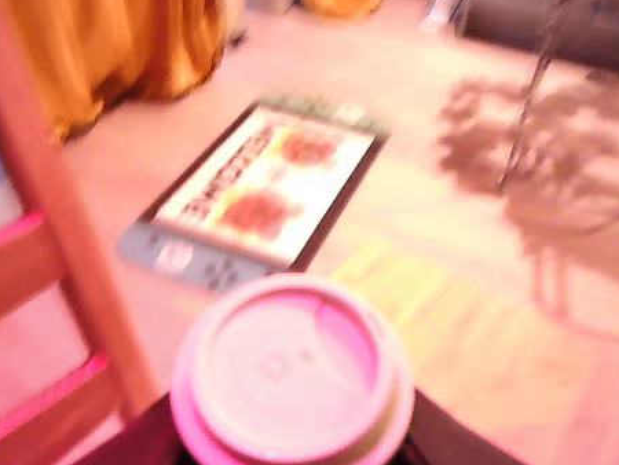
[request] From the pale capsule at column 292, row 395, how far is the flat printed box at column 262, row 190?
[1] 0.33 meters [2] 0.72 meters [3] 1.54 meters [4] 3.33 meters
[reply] [3] 1.54 meters
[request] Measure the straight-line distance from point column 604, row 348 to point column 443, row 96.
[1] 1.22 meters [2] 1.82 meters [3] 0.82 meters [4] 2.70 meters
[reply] [2] 1.82 meters
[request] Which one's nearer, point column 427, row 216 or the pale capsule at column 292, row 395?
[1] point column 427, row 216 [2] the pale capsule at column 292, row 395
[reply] [2] the pale capsule at column 292, row 395
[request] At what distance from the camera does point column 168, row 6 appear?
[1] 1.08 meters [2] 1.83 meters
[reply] [2] 1.83 meters
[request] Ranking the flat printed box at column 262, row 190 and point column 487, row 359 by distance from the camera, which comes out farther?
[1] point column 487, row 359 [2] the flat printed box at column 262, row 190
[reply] [2] the flat printed box at column 262, row 190
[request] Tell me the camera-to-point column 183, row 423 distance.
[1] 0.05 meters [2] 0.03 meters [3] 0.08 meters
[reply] [3] 0.08 meters
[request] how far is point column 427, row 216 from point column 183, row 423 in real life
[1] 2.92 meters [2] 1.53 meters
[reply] [2] 1.53 meters
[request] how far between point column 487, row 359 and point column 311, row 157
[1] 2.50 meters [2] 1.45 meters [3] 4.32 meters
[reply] [2] 1.45 meters
